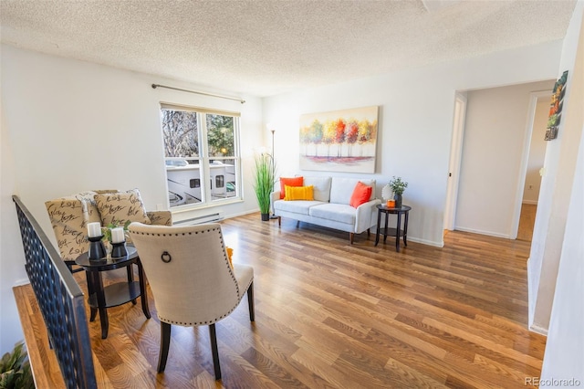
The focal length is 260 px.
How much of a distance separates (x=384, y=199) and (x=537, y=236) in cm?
172

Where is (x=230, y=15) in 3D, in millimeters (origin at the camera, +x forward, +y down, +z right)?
(2141, -1443, -498)

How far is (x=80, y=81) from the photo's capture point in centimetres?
321

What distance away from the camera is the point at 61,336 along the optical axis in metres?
1.20

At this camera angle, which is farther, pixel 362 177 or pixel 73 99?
pixel 362 177

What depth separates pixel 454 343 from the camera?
1.82 m

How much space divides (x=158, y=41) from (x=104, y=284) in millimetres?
2497

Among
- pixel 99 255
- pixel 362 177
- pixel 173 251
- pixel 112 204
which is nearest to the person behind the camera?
pixel 173 251

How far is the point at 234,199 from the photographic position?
527 cm

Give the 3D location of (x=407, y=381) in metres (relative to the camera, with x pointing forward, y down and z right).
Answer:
(1.53, 1.08, 0.67)

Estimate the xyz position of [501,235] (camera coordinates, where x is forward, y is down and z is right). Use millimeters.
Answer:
(3996, 613, 3161)

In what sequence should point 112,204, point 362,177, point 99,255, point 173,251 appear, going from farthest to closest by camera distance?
point 362,177 → point 112,204 → point 99,255 → point 173,251

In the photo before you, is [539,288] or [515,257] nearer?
[539,288]

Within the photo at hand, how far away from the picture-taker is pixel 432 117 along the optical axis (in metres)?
3.53

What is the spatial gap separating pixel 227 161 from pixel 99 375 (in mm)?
3945

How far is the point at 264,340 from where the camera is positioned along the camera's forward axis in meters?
1.87

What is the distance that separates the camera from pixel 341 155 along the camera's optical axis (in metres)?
4.41

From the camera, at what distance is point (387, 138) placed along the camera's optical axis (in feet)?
13.0

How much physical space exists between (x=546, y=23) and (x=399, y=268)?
8.57 feet

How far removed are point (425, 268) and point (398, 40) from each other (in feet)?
7.96

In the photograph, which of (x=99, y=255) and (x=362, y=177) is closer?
(x=99, y=255)

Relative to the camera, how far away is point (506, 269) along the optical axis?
2928mm

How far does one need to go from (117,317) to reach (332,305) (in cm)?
177
